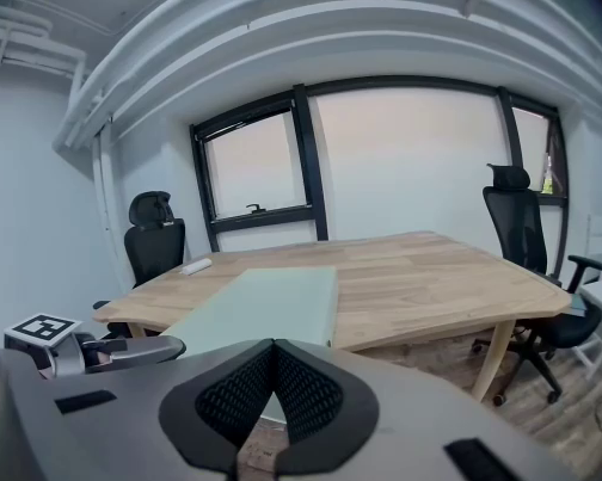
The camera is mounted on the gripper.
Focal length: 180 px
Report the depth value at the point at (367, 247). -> Maybe 71.0 centimetres.
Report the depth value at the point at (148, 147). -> Maybe 100.7 centimetres.
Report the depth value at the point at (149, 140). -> Maybe 99.4 centimetres.
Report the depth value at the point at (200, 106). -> Maybe 98.5 centimetres.
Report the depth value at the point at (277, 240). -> Maybe 128.1 centimetres.
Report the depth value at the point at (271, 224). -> Maybe 124.7 centimetres.
